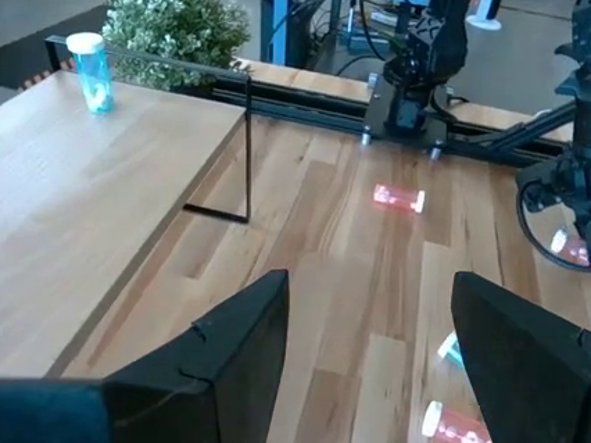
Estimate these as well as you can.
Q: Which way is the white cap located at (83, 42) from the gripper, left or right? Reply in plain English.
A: To bring the tool in line with the white cap located at (83, 42), nudge it left.
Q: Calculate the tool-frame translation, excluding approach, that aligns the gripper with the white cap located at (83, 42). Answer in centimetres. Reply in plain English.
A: In the gripper's frame, pointing the fingers straight at the white cap located at (83, 42) calls for a shift of 21.8 cm to the left and 6.4 cm up.
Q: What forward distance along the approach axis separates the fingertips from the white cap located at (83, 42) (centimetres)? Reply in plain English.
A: Along where the gripper points, the separation between its tips and the white cap located at (83, 42) is 29.0 cm.
